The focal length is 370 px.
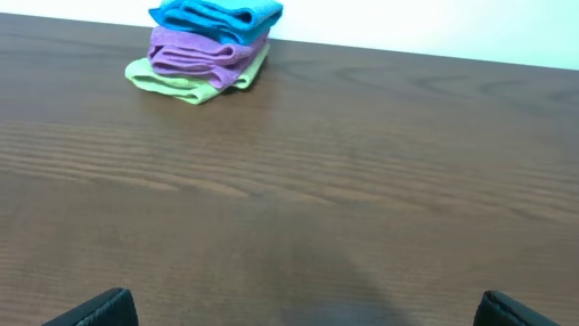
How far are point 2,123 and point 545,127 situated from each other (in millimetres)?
614

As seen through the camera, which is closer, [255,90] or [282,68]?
[255,90]

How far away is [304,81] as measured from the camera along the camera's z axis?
1.625 feet

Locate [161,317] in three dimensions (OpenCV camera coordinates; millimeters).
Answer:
(-82, 99, 236)

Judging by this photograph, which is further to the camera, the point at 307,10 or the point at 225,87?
the point at 307,10

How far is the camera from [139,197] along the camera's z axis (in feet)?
1.032

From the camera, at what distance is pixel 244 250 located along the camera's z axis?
28.0 centimetres

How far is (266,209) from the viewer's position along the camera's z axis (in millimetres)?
314

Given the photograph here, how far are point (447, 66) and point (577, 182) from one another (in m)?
0.265

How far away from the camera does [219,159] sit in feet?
1.183

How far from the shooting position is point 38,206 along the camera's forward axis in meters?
0.299

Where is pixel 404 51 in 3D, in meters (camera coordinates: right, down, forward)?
(0.189, -0.183, 0.611)

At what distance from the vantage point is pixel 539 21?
22.64 inches

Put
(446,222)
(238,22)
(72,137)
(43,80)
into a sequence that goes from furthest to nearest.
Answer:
(43,80)
(238,22)
(72,137)
(446,222)

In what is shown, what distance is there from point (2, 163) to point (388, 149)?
364 mm

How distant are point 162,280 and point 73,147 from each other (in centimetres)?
18.3

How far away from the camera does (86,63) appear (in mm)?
486

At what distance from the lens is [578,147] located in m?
0.425

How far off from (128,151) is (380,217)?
244mm

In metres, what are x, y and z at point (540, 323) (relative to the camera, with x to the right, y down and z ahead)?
(0.051, 0.032, 0.071)

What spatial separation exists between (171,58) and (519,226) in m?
0.390

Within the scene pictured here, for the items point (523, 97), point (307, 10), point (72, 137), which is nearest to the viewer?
point (72, 137)

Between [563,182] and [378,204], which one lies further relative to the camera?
[563,182]
